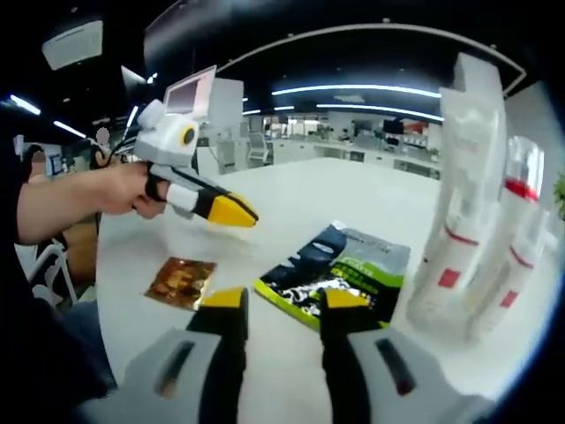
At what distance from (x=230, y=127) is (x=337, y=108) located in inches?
117.58

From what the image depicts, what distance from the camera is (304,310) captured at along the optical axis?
13.0 cm

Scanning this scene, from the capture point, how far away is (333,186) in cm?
49.0

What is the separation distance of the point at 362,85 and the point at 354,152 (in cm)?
263.2

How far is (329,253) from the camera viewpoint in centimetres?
19.8

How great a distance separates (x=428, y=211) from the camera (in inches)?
13.37

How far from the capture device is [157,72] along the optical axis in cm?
244.9

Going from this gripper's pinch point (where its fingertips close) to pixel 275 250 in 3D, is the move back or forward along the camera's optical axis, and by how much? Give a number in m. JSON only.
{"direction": "forward", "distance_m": 0.095}

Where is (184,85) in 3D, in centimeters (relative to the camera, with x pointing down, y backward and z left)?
(-54.3, -59.3, 41.9)

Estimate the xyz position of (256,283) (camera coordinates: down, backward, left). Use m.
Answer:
(0.067, -0.161, 0.023)

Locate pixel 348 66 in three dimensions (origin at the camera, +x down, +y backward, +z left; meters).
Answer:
(-3.110, -2.947, -1.448)

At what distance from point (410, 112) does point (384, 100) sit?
0.82 meters

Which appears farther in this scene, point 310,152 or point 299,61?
point 299,61

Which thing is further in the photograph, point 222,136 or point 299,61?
point 222,136

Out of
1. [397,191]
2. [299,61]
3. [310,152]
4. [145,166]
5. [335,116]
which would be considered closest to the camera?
[145,166]

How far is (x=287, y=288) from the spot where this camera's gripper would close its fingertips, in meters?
0.03

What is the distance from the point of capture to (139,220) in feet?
0.92

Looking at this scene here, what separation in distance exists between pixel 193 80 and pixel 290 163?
578 mm

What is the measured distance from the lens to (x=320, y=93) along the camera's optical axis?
4412mm

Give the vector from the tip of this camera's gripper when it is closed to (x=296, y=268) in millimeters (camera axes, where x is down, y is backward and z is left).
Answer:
(2, -52, -3)

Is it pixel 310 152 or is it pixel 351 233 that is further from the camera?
pixel 310 152

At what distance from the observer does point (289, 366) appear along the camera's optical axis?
0.09m

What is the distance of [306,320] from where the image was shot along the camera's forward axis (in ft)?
0.41

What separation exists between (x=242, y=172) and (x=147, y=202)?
0.46m

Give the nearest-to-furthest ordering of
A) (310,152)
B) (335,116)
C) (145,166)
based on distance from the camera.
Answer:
(145,166), (310,152), (335,116)

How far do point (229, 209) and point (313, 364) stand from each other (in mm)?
167

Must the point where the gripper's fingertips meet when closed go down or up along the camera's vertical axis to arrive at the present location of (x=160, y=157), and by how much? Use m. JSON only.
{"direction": "up", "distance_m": 0.115}
